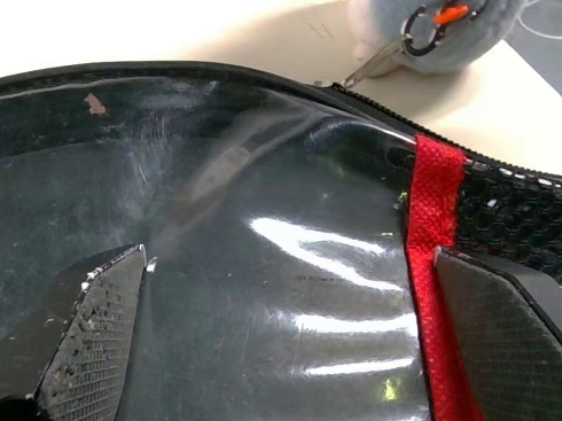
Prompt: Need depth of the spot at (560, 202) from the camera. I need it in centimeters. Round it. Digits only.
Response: 11

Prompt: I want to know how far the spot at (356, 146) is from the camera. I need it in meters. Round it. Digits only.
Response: 0.12

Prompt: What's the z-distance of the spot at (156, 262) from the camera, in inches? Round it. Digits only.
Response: 4

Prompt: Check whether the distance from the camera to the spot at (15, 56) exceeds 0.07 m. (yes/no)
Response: Yes.

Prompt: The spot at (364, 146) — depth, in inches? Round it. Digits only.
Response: 5

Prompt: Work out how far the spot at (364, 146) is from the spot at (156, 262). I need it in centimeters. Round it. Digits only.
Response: 6

